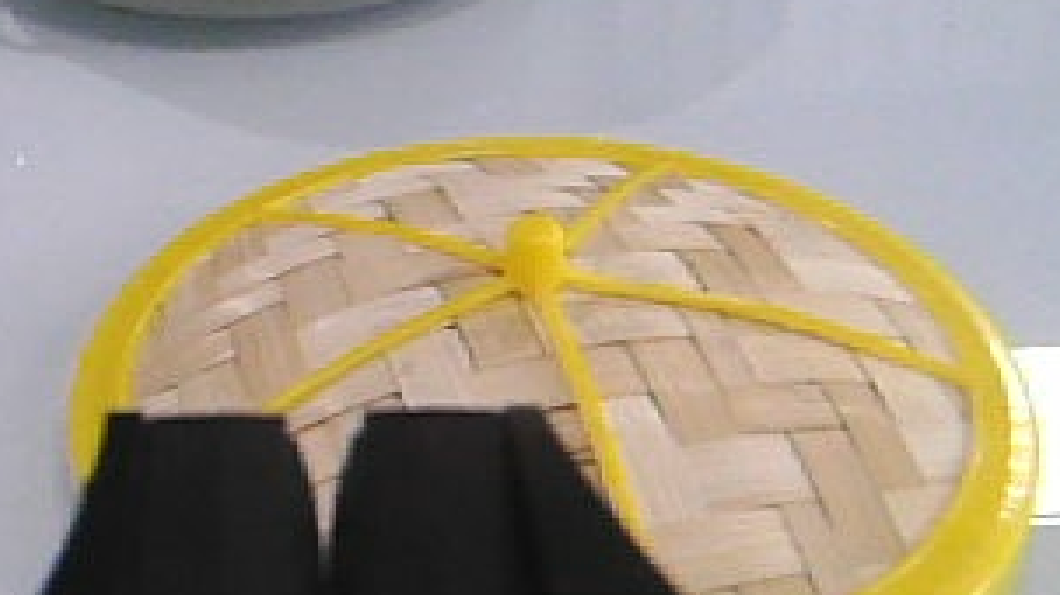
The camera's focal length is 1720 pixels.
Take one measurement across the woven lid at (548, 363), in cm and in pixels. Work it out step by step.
Actual span ≈ 21.5 cm
Edges: (183, 236), (1025, 531)
Span in the image = sqrt((1025 - 183)^2 + (531 - 236)^2) = 892 px
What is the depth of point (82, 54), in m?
0.616
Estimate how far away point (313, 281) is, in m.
0.416
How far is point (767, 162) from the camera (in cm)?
52.4
